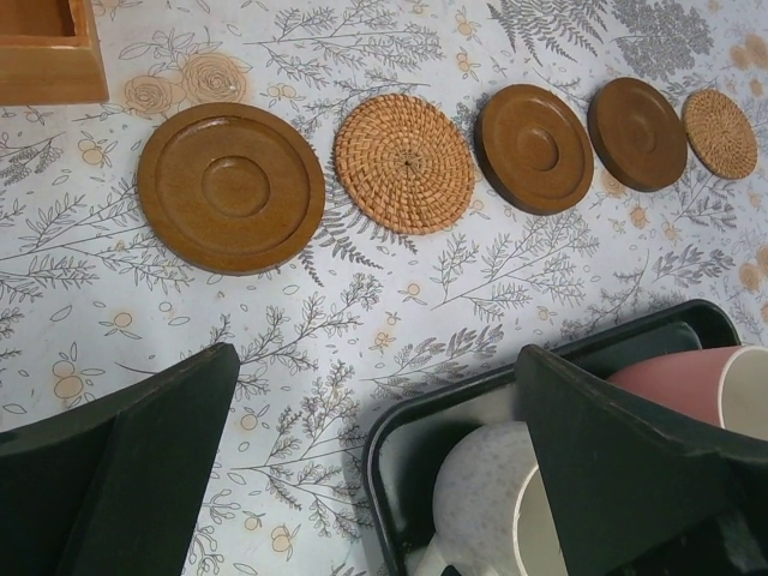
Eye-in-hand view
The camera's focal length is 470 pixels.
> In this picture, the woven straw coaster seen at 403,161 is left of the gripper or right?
Right.
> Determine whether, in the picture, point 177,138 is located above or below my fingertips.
Above.
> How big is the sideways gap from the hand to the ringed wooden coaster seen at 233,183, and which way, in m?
Left by 0.09 m.
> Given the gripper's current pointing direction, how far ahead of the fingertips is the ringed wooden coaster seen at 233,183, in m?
0.15 m.
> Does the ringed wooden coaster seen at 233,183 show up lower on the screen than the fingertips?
No.
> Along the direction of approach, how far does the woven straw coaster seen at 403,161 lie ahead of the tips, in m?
0.20 m.
